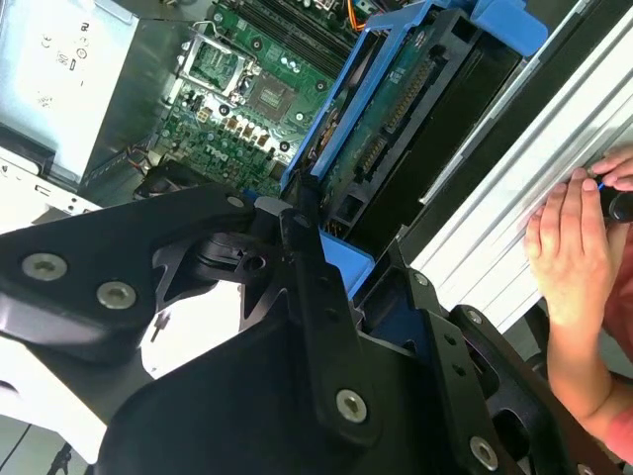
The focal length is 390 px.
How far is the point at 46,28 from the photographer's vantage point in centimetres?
25.7

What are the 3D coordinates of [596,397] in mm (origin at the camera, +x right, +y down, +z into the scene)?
(420, 241, 577)

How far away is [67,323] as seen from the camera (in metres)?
0.060

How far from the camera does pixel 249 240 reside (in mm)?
106

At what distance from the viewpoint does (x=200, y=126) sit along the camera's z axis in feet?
1.396

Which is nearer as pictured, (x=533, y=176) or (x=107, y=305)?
(x=107, y=305)

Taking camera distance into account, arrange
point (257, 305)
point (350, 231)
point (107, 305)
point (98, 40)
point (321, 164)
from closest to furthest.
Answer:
point (107, 305), point (257, 305), point (350, 231), point (321, 164), point (98, 40)

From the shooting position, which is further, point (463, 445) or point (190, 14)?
point (190, 14)

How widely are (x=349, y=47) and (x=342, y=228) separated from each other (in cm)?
30.7

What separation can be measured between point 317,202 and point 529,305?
0.529 metres

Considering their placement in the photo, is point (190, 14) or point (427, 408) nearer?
point (427, 408)

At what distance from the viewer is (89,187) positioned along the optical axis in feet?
1.058

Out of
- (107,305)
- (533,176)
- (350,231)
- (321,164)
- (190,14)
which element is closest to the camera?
(107,305)

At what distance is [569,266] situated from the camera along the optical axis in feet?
1.544

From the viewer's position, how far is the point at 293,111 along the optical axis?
418 mm

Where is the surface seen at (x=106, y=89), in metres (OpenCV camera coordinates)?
(-0.147, -0.103, 0.275)

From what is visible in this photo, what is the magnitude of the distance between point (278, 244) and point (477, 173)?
0.722 ft

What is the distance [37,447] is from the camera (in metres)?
1.237

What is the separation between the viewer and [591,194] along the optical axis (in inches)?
17.26

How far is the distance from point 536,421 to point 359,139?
0.096 metres

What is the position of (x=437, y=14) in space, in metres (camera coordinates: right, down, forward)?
(0.037, -0.067, 0.118)

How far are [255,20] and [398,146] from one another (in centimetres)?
32.3

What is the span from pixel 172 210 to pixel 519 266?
53.7 centimetres
